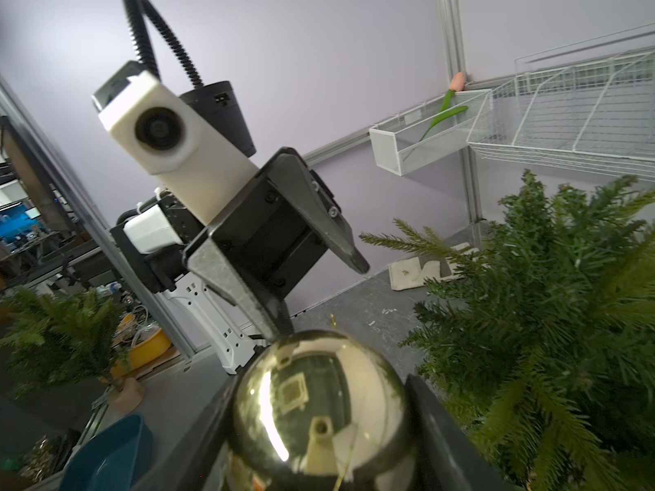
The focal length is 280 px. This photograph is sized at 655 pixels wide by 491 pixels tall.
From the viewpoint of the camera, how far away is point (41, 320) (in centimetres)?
60.6

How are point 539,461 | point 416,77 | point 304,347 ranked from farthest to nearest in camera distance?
1. point 416,77
2. point 539,461
3. point 304,347

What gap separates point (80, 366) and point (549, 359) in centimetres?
91.0

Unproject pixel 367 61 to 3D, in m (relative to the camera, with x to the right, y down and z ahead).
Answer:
(0.104, -0.448, 0.714)

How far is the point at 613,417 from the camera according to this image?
0.726 ft

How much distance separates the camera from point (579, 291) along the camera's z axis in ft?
0.613

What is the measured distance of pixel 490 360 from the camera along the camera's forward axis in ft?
0.863

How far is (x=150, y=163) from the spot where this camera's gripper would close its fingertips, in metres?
0.113

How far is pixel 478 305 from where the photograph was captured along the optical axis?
0.271 m

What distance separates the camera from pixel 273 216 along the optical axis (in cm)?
16.1

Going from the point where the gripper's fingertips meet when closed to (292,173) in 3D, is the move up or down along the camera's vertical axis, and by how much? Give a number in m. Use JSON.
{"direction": "up", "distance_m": 0.085}

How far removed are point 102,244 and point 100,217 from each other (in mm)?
64

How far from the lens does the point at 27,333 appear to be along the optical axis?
0.576 m

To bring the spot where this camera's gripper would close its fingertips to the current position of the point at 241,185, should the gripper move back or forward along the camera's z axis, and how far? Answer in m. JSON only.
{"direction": "forward", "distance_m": 0.057}

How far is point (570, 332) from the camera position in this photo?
0.224 meters

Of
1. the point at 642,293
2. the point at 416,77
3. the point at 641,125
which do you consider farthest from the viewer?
the point at 416,77

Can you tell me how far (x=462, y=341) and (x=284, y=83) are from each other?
0.665 metres

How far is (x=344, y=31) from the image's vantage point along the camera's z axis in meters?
0.677

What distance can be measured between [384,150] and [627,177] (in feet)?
1.776

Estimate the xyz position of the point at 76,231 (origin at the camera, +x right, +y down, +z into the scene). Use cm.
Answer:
(-59.4, -3.1, 62.9)

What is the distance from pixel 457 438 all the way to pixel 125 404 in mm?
971

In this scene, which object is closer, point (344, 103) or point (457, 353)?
point (457, 353)

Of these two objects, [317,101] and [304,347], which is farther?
[317,101]

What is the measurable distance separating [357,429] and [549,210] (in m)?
0.217

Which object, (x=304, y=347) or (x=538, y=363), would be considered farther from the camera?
(x=538, y=363)

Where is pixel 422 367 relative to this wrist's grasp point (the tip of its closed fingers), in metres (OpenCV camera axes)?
(0.099, 0.068, 0.192)

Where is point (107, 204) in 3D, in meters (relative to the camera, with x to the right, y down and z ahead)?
(-0.539, -0.094, 0.654)
